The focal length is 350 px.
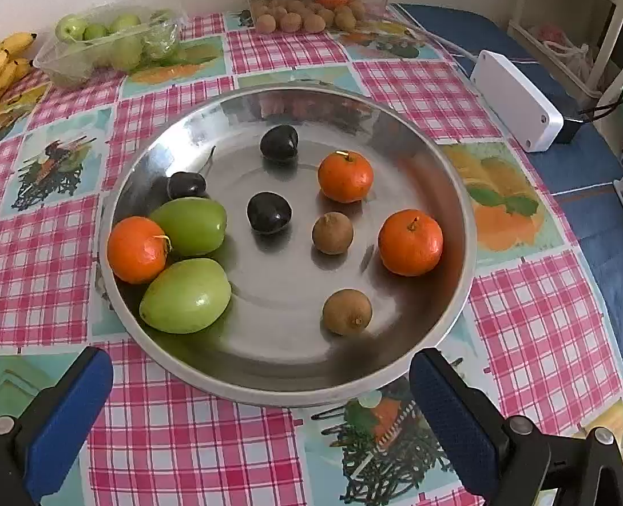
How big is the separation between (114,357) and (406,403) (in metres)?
0.171

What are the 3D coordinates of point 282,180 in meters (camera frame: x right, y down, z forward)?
(-0.020, -0.052, 0.248)

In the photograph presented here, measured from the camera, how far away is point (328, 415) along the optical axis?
0.568 feet

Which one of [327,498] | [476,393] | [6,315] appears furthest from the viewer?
[6,315]

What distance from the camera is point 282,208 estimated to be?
0.697ft

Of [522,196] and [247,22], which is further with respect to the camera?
[247,22]

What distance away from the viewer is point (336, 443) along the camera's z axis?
16.5cm

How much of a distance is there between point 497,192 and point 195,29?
15.96 inches

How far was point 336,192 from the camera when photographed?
0.731ft

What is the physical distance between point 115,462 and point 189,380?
0.077 m

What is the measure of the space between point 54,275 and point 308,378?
19.1 centimetres

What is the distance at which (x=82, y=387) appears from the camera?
7.4 cm

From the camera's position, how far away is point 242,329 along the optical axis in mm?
194

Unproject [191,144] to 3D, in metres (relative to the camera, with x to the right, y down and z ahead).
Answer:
(-0.089, -0.082, 0.244)

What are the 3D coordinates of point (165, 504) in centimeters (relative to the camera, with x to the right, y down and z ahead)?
(-7.2, 13.6, 14.0)

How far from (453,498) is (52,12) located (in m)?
0.672

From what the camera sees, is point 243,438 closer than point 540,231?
Yes

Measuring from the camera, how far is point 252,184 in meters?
0.245

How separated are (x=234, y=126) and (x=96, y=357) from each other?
0.712 ft

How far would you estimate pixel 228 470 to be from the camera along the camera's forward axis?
154 millimetres

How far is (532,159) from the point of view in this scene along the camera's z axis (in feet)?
0.914

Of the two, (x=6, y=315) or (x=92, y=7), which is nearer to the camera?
(x=6, y=315)

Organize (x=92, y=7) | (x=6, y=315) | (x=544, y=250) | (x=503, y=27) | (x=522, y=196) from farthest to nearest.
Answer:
(x=503, y=27), (x=92, y=7), (x=522, y=196), (x=544, y=250), (x=6, y=315)
